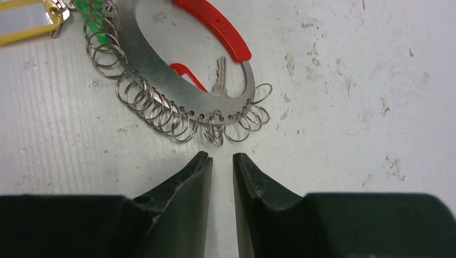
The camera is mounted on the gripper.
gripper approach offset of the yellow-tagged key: 7.0cm
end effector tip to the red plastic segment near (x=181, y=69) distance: 7.8cm
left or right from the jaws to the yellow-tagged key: left
